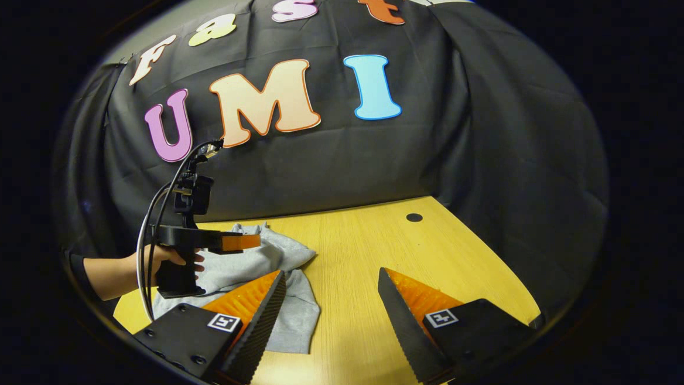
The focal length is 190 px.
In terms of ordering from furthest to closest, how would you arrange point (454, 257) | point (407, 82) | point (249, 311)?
point (407, 82), point (454, 257), point (249, 311)

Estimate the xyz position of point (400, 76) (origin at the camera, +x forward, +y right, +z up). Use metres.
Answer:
(0.569, 0.232, 0.507)

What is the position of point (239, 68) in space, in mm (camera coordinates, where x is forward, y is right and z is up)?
(474, -371, 532)

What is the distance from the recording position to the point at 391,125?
625 millimetres

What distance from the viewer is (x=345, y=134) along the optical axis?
0.623 m

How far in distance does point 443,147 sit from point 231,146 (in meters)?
0.825

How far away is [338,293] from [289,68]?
2.587 ft

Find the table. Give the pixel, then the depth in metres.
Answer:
(350, 312), 0.293 metres

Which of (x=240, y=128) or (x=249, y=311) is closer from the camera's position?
(x=249, y=311)

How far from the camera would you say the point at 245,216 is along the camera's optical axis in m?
0.696

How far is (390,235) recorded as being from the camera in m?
0.526

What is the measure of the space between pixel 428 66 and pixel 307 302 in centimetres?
99.3

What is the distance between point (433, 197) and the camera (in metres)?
0.749

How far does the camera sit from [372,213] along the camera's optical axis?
668 millimetres

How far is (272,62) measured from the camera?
1.624 ft

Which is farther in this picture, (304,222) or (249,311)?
(304,222)

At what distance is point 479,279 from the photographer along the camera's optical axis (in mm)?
304

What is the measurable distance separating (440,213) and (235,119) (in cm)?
82.8
